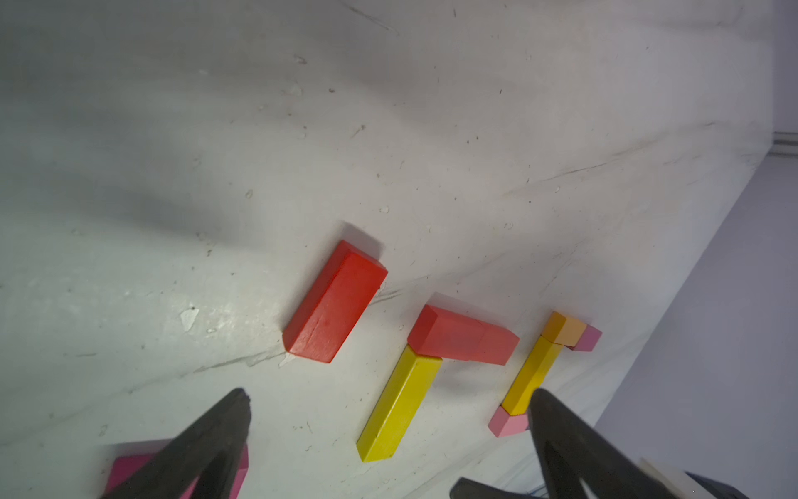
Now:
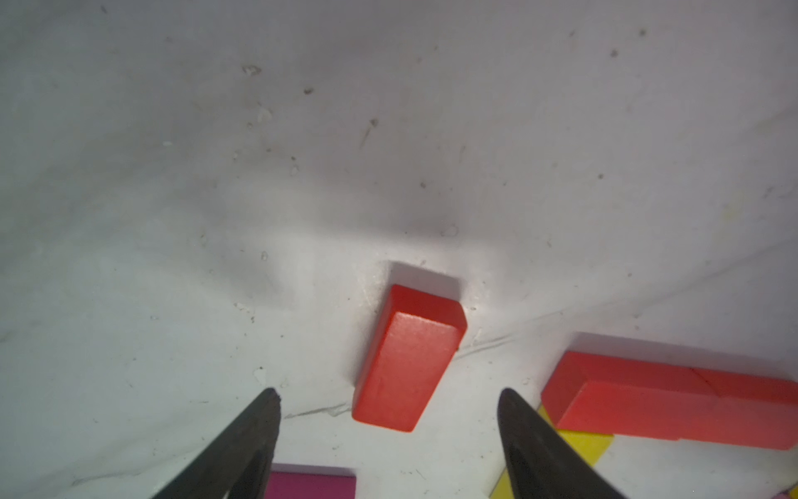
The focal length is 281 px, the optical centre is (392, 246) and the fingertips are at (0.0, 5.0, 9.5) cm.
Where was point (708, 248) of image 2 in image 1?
[486, 248]
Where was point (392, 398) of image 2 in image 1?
[325, 332]
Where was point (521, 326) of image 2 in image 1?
[406, 284]
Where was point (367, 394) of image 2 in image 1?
[305, 330]
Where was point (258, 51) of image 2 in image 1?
[309, 51]
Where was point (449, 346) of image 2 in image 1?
[371, 292]
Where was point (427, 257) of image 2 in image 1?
[367, 224]
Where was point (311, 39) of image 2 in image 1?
[344, 63]
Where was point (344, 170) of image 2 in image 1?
[336, 148]
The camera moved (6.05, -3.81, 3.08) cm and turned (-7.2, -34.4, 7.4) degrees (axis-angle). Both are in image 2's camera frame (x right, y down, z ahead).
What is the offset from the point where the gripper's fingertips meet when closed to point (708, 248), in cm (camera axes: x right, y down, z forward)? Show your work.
In image 1: (486, 248)
Lens distortion: small
With the camera's turn undone = (486, 248) rotated by (7.2, 34.4, -7.4) degrees = (763, 167)
Disparity in y = 167 - 248 = -81 px
Pixels from centre = 167 - 246 = -79 px
Depth = (focal length × move down - pixels from centre × move ahead) / disparity = (281 × (-3.81) - (-79) × 3.08) / (-81) = (-1070.61 - (-243.32)) / (-81) = -827.29 / (-81) = 10.2 cm
Right of the camera = (x - centre x) × depth / focal length = (708 - 392) × 10.2 / 281 = 11.5 cm
Down from the camera = (y - centre y) × depth / focal length = (248 - 246) × 10.2 / 281 = 0.1 cm
From the fingertips = (right, down, depth) - fingertips = (11.5, 0.1, 10.2) - (0.0, 5.0, 9.5) = (11.5, -4.9, 0.7) cm
Would closing now pinch that exact spot? no
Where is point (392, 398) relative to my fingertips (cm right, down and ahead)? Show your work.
In image 1: (325, 332)
Lens distortion: small
With the camera's turn undone = (325, 332) rotated by (7.2, 34.4, -7.4) degrees = (509, 294)
Disparity in x = 509 - 392 = 117 px
Pixels from centre = 509 - 392 = 117 px
Depth = (focal length × move right - pixels from centre × move ahead) / disparity = (281 × 6.05 - 117 × 3.08) / 117 = (1700.05 - 360.36) / 117 = 1339.69 / 117 = 11.5 cm
Right of the camera ≈ 0.0 cm
Down from the camera ≈ 5.9 cm
From the fingertips = (right, down, depth) - fingertips = (0.0, 5.9, 11.5) - (0.0, 5.0, 9.5) = (0.0, 0.9, 2.0) cm
Would closing now pinch that exact spot? maybe
